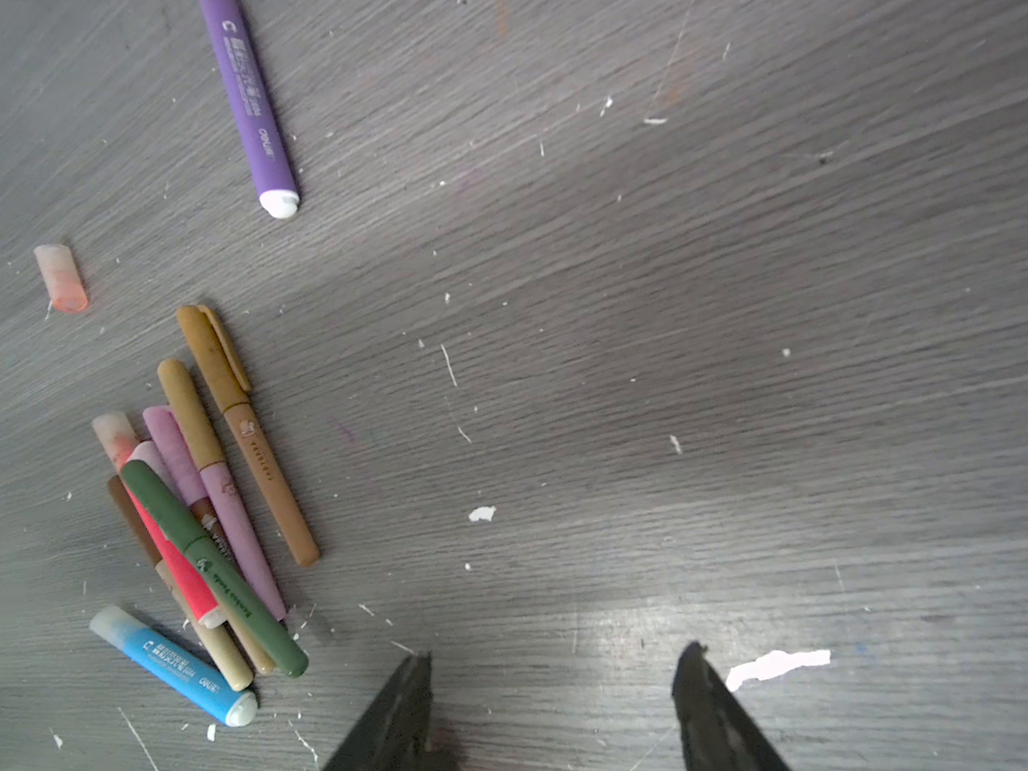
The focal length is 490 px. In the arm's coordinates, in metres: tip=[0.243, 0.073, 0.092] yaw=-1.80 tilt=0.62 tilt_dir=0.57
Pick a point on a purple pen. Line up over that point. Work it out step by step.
Purple pen: pixel (248, 96)
Spot straight below the gripper: (661, 542)
Gap right in the image ≈ -0.177 m
Gap up in the image ≈ 0.166 m
Image right, in the arm's axes = (cos(yaw), sin(yaw)) = (cos(-1.80), sin(-1.80)) = (-0.227, -0.974)
Image up, in the arm's axes = (-sin(yaw), cos(yaw)) = (0.974, -0.227)
Move = gap right × image right + gap up × image up = -0.177 × (-0.227, -0.974) + 0.166 × (0.974, -0.227) = (0.202, 0.135) m
New position = tip + move = (0.243, 0.073) + (0.202, 0.135) = (0.445, 0.208) m
Length of the move = √(0.202² + 0.135²) = 0.243 m
Lined up to begin with (within 0.02 m)? 0.243 ≥ 0.02, so no
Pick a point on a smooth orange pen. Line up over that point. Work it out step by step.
Smooth orange pen: pixel (224, 373)
Spot straight below the gripper: (661, 542)
Gap right in the image ≈ -0.210 m
Gap up in the image ≈ 0.053 m
Image right, in the arm's axes = (cos(yaw), sin(yaw)) = (cos(-1.80), sin(-1.80)) = (-0.227, -0.974)
Image up, in the arm's axes = (-sin(yaw), cos(yaw)) = (0.974, -0.227)
Move = gap right × image right + gap up × image up = -0.210 × (-0.227, -0.974) + 0.053 × (0.974, -0.227) = (0.099, 0.193) m
New position = tip + move = (0.243, 0.073) + (0.099, 0.193) = (0.342, 0.266) m
Length of the move = √(0.099² + 0.193²) = 0.217 m
Lined up to begin with (within 0.02 m)? 0.217 ≥ 0.02, so no
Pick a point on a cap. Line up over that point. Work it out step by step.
Cap: pixel (53, 255)
Spot straight below the gripper: (661, 542)
Gap right in the image ≈ -0.358 m
Gap up in the image ≈ 0.119 m
Image right, in the arm's axes = (cos(yaw), sin(yaw)) = (cos(-1.80), sin(-1.80)) = (-0.227, -0.974)
Image up, in the arm's axes = (-sin(yaw), cos(yaw)) = (0.974, -0.227)
Move = gap right × image right + gap up × image up = -0.358 × (-0.227, -0.974) + 0.119 × (0.974, -0.227) = (0.197, 0.322) m
New position = tip + move = (0.243, 0.073) + (0.197, 0.322) = (0.440, 0.395) m
Length of the move = √(0.197² + 0.322²) = 0.377 m
Lined up to begin with (within 0.02 m)? 0.377 ≥ 0.02, so no
